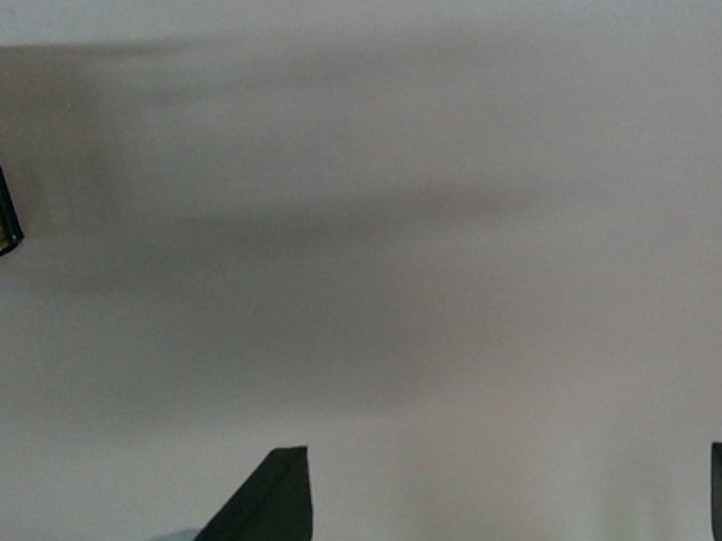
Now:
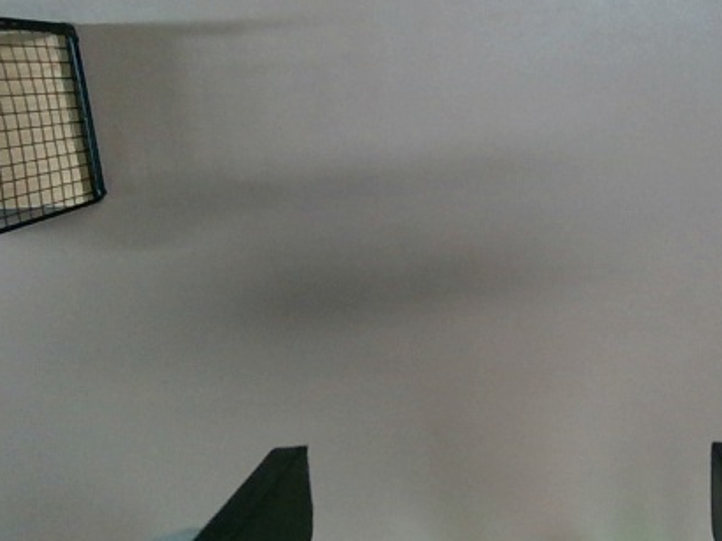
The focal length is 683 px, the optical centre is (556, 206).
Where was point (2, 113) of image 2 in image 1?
out of view
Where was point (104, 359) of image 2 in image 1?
[44, 407]
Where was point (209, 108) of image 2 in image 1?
[134, 138]
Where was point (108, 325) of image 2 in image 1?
[44, 373]
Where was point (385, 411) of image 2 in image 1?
[356, 447]
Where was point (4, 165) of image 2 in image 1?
out of view
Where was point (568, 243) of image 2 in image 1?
[544, 271]
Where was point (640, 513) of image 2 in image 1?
[626, 532]
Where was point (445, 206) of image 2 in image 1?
[408, 237]
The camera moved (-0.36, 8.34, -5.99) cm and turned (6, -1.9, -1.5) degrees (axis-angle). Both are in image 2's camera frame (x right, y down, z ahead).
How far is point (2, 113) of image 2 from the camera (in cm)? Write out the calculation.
In image 1: out of view, so can't triangulate
Depth by eye ~ 55.0 cm
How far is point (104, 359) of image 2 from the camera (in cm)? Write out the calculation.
In image 1: (44, 407)
Lens distortion: small
With the camera's turn undone = (44, 407) rotated by (-6, 1.9, 1.5) degrees = (55, 468)
Disparity in y = 468 - 359 = 109 px
Pixels from centre = 468 - 206 = 262 px
Depth = (focal length * move down - pixels from centre * move ahead) / disparity = (683 * 8.34 - 262 * (-5.99)) / 109 = (5696.22 - (-1569.38)) / 109 = 7265.6 / 109 = 66.7 cm
